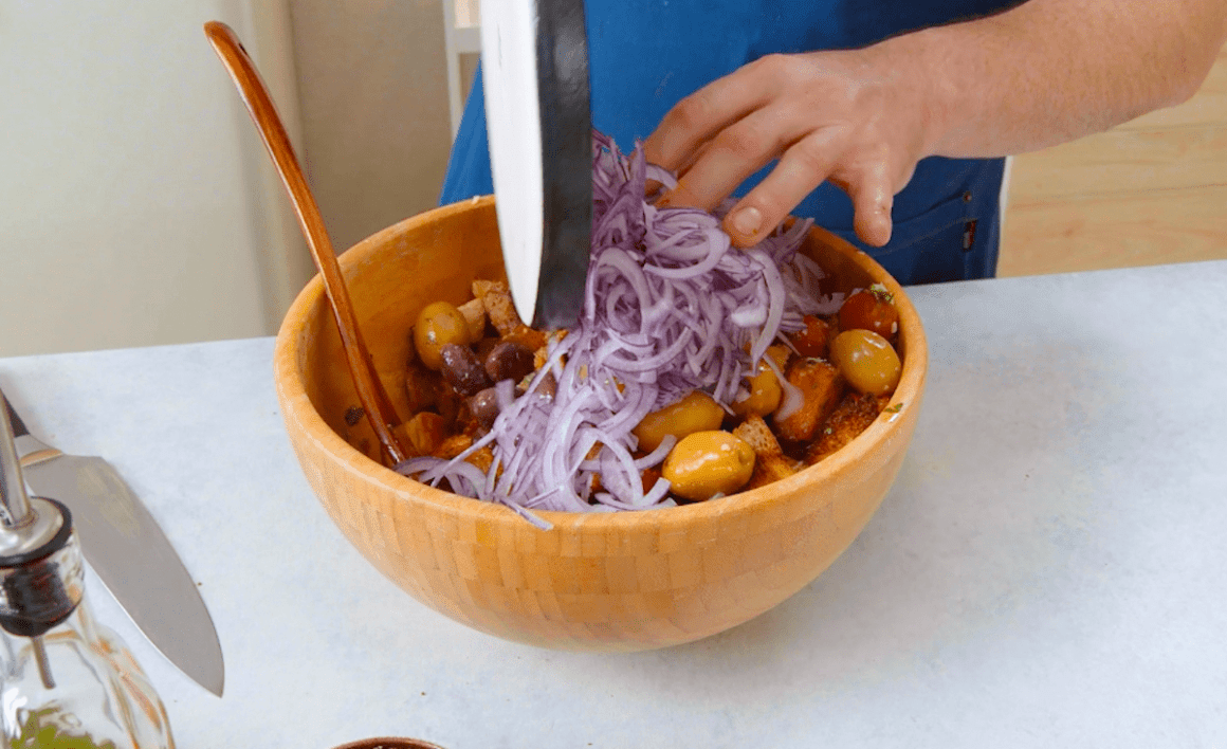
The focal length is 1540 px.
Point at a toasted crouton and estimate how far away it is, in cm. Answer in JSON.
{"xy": [812, 397], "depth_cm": 66.7}
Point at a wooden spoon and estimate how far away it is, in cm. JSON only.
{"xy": [312, 231], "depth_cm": 66.9}
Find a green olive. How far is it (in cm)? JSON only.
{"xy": [708, 466], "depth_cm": 60.8}
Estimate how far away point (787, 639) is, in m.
0.658
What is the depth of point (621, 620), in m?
0.576
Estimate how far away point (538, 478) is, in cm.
61.9
